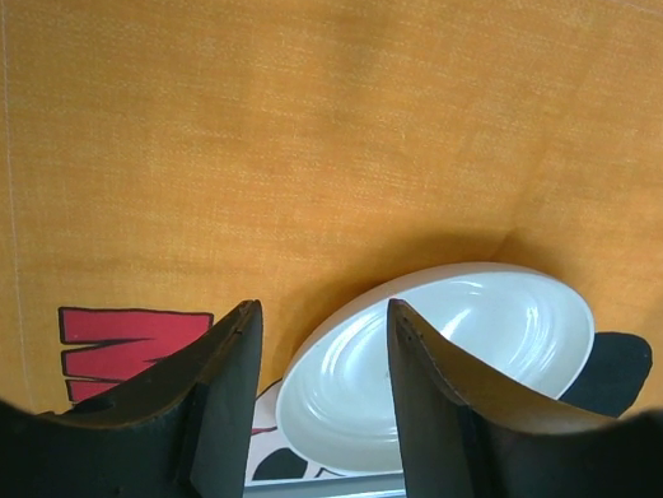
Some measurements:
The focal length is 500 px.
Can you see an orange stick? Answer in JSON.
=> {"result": false}
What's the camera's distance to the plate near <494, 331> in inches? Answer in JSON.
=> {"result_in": 12.4}
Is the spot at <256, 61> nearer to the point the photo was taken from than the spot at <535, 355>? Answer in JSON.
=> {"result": true}
